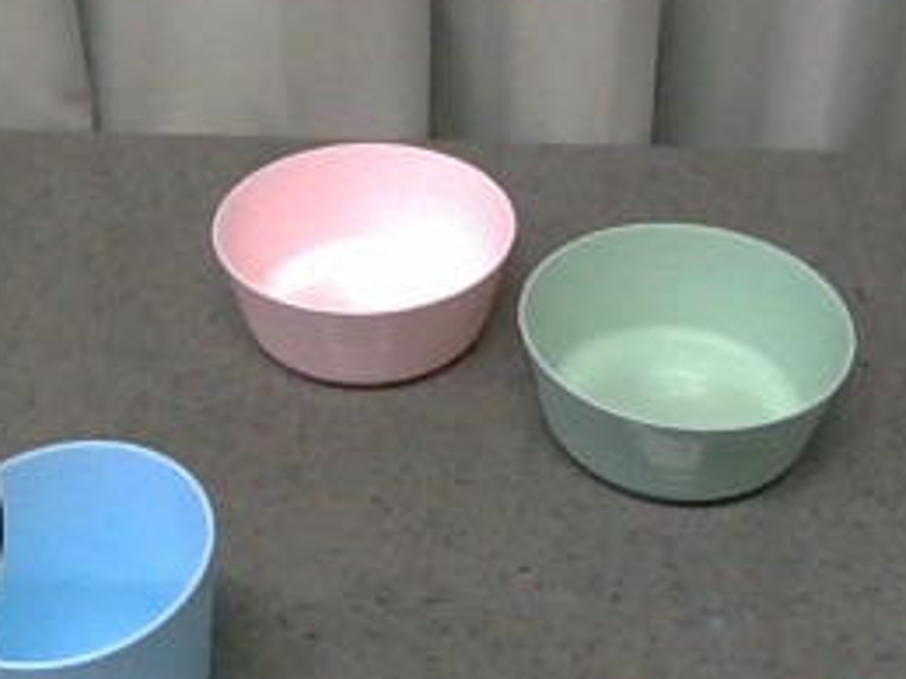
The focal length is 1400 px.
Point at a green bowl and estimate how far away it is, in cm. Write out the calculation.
Pixel: (687, 344)
Edge pixels: (533, 362), (851, 362)
Size in pixels = 851 − 533 = 318 px
Physical size ≈ 11.6 cm
Distance from the camera = focal length × physical size ÷ size in pixels = 1400 × 11.6 ÷ 318 = 51.1 cm
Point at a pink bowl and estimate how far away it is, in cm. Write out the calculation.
Pixel: (362, 250)
Edge pixels: (222, 264), (501, 264)
Size in pixels = 501 − 222 = 279 px
Physical size ≈ 11.3 cm
Distance from the camera = focal length × physical size ÷ size in pixels = 1400 × 11.3 ÷ 279 = 56.7 cm
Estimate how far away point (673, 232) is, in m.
0.55
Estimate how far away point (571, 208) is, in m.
0.65
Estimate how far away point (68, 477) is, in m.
0.39
